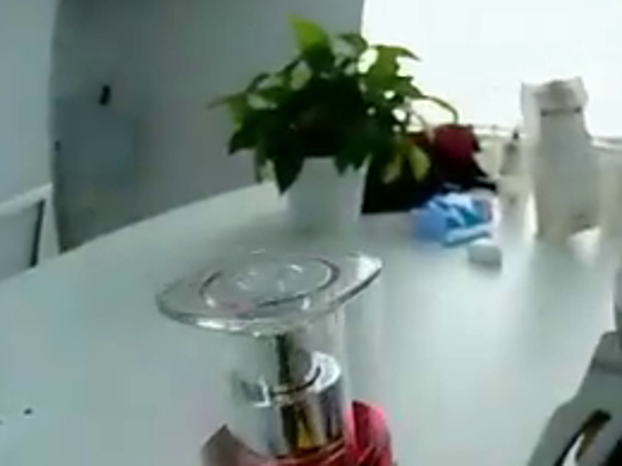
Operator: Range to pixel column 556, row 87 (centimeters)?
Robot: 69.1
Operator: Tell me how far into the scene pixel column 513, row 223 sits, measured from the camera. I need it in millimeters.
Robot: 877
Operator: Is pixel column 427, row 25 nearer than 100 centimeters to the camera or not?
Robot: no
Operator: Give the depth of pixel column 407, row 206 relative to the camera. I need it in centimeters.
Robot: 101.4
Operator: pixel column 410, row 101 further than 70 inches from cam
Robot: no
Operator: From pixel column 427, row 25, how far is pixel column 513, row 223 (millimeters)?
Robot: 1572
